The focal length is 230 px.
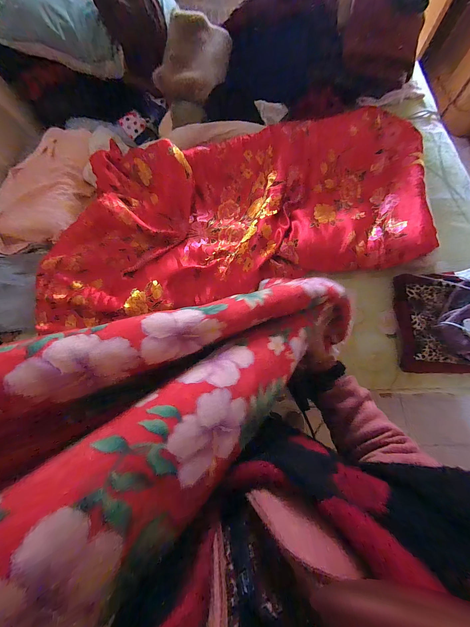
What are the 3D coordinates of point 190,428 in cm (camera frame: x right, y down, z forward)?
(-3.4, 8.7, 17.1)

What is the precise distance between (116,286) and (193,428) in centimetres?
75.6

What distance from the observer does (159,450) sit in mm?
151

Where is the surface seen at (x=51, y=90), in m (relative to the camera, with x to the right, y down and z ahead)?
(-0.811, -0.986, 1.000)

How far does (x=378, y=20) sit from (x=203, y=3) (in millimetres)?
1401

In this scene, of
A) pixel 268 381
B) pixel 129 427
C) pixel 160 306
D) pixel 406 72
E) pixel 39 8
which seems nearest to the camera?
pixel 129 427

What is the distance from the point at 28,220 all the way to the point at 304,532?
122.6cm

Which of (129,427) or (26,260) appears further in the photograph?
(26,260)

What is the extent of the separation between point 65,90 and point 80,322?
109.7 centimetres

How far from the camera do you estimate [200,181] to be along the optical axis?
947 mm

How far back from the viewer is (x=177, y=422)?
0.17m

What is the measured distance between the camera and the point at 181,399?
180mm

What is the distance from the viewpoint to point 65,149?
39.18 inches

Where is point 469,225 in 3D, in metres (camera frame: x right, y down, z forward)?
(0.928, -0.350, 0.896)

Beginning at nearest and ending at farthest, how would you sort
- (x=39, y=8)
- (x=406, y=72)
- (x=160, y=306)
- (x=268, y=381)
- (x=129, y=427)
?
1. (x=129, y=427)
2. (x=268, y=381)
3. (x=160, y=306)
4. (x=39, y=8)
5. (x=406, y=72)

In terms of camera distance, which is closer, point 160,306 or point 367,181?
point 160,306

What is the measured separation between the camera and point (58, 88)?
39.67 inches

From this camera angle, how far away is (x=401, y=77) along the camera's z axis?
39.61 inches

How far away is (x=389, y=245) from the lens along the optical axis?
0.76m

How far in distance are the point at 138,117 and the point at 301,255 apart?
1.03m

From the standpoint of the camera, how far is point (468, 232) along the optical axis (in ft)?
2.95

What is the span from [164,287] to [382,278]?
2.433ft
